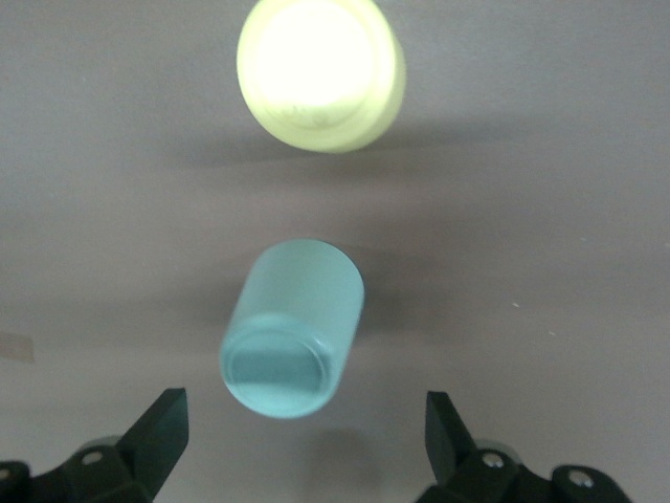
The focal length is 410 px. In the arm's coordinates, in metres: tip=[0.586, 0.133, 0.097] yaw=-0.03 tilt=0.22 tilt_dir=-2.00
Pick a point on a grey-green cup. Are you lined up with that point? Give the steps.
Grey-green cup: at (291, 331)
Where the gripper would land: (315, 376)
Gap right in the image ~ -0.010 m
Gap up in the image ~ 0.022 m
Image right, in the arm's axes = (cos(yaw), sin(yaw)) = (cos(-0.03), sin(-0.03)) = (1.000, -0.030)
Image up, in the arm's axes = (-sin(yaw), cos(yaw)) = (0.030, 1.000)
Move = gap right * image right + gap up * image up = -0.010 * (1.000, -0.030) + 0.022 * (0.030, 1.000) = (-0.009, 0.022) m
Goal = tip + move = (0.586, 0.133) + (-0.009, 0.022) = (0.577, 0.155) m
Distance to move = sqrt((-0.009)**2 + 0.022**2) = 0.024 m
Lined up (within 0.02 m)? 0.024 >= 0.02, so no
